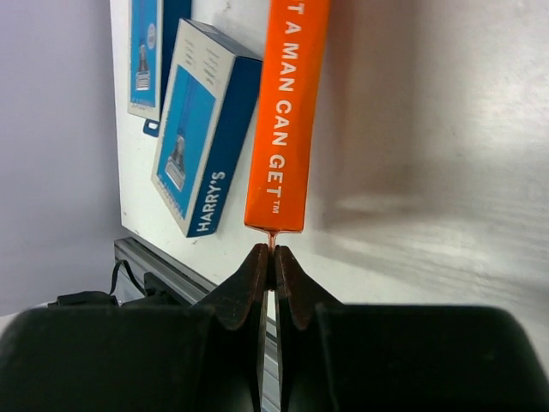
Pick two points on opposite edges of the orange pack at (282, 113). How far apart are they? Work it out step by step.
Actual size ≈ 2.3 cm
Edge pixels: (258, 110), (313, 117)
Apparent size = sqrt((313 - 258)^2 + (117 - 110)^2) = 55 px
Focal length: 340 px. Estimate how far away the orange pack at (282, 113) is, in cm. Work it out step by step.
Depth = focal length * actual size / apparent size = 340 * 2.3 / 55 = 14.2 cm
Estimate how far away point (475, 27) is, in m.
0.160
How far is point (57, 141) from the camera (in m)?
0.624
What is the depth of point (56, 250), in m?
0.645
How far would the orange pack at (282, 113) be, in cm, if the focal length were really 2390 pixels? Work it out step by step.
Depth = focal length * actual size / apparent size = 2390 * 2.3 / 55 = 99.9 cm
